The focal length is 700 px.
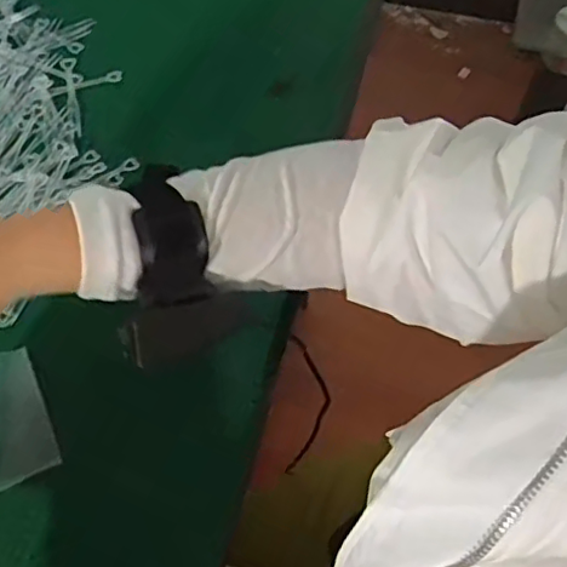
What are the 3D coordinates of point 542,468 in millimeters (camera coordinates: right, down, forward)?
(90, 64, 245)

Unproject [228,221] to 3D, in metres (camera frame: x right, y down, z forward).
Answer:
(-0.029, -0.033, 0.368)

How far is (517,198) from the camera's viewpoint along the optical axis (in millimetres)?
316

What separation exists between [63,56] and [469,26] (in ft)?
4.202

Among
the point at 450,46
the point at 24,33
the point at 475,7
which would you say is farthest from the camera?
the point at 475,7

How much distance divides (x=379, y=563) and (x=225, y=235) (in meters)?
0.176

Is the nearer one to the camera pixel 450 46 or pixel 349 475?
pixel 349 475

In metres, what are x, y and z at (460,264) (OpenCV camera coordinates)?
(0.086, -0.009, 0.338)

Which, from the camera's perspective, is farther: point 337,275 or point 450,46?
point 450,46

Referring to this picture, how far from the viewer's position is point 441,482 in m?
0.268

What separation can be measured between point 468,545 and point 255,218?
0.190 m

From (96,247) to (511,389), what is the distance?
0.668 ft

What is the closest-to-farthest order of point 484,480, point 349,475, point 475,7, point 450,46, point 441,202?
point 484,480, point 441,202, point 349,475, point 450,46, point 475,7

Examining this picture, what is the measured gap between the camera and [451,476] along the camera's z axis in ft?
0.867

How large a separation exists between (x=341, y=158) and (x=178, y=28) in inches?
25.35

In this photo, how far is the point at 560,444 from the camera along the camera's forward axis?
243mm

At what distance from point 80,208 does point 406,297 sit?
182 mm

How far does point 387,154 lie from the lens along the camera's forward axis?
38.1 centimetres

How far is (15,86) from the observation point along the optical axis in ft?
1.798

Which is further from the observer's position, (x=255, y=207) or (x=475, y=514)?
(x=255, y=207)

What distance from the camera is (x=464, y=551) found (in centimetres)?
26.9

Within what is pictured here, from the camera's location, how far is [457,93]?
5.056ft

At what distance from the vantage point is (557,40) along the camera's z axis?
106.7cm
